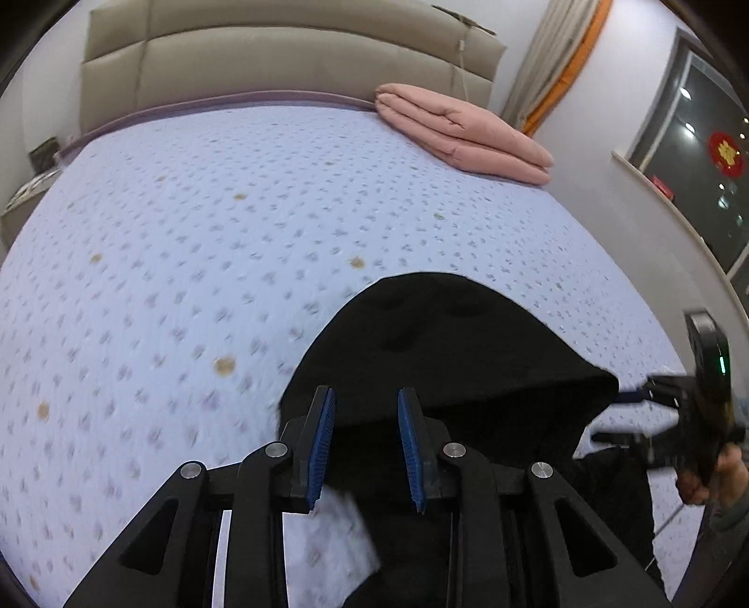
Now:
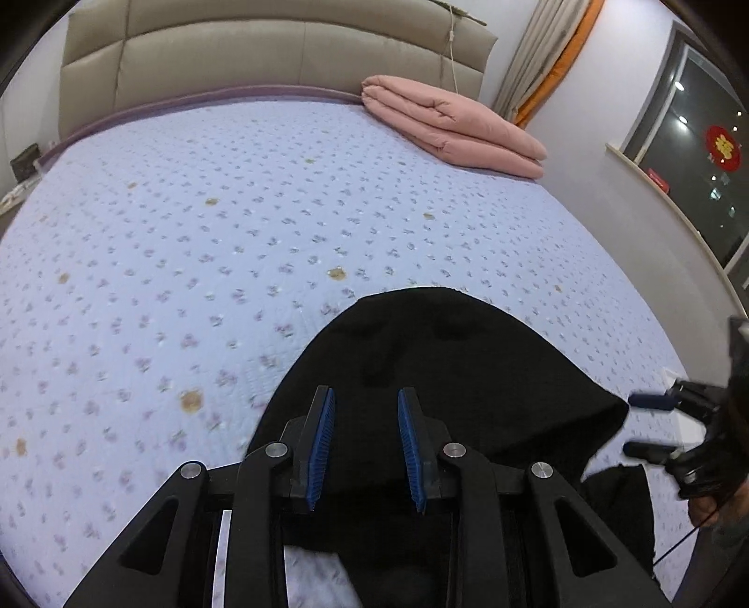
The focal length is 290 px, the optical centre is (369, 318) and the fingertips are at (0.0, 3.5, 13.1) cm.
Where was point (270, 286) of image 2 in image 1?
[296, 271]
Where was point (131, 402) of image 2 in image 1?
[163, 367]
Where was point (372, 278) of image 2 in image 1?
[388, 268]
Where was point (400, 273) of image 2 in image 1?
[413, 265]
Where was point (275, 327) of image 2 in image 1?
[302, 305]
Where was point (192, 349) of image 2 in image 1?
[225, 321]
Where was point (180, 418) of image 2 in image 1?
[213, 381]
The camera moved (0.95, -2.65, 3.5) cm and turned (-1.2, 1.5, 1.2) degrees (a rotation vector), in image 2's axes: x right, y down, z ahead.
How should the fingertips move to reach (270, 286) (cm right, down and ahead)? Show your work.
In image 1: (296, 271)
Lens distortion: small
Corrected for the turn = (296, 271) rotated by (1.2, -1.5, -1.2) degrees = (287, 266)
Parallax in y = 266 − 286 = -20 px
Pixels from centre = 266 − 318 = -52 px
Depth = (focal length × move down − pixels from centre × move ahead) ÷ parallax = (290 × (-2.65) − (-52) × 3.5) ÷ (-20) = (-768.5 − (-182)) ÷ (-20) = -586.5 ÷ (-20) = 29.3 cm
Right of the camera ≈ -10.5 cm
Down from the camera ≈ -3.4 cm
Offset = (right, down, depth) − fingertips = (-10.5, -3.4, 29.3) − (0.0, 3.5, 13.1) = (-10.5, -6.9, 16.2) cm
If I closed now, would that point be between the fingertips? no
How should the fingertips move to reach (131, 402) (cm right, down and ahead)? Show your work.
In image 1: (163, 367)
Lens distortion: too large to triangulate
Estimated depth ≈ 17.5 cm
Right of the camera ≈ -20.2 cm
Down from the camera ≈ 7.2 cm
Offset = (right, down, depth) − fingertips = (-20.2, 7.2, 17.5) − (0.0, 3.5, 13.1) = (-20.2, 3.7, 4.4) cm
If I closed now, would that point be between the fingertips? no
